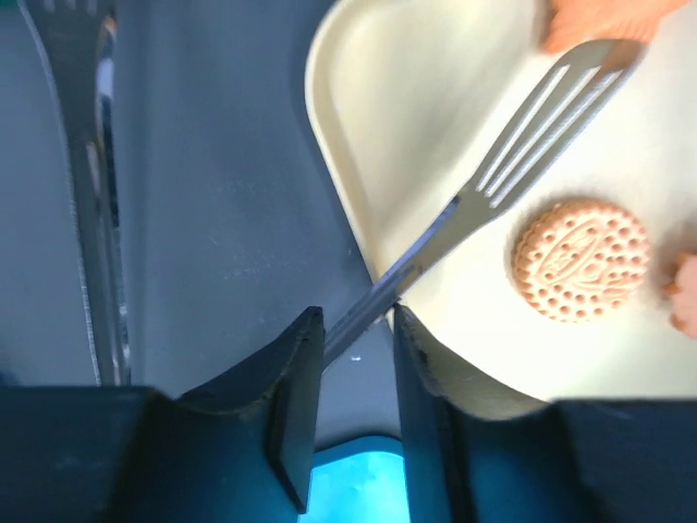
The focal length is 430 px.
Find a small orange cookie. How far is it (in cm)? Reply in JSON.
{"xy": [582, 256], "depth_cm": 16.0}
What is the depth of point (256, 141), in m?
0.157
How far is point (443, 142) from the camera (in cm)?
15.4
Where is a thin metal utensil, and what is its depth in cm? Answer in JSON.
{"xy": [591, 71], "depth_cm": 13.2}
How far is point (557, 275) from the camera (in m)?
0.163
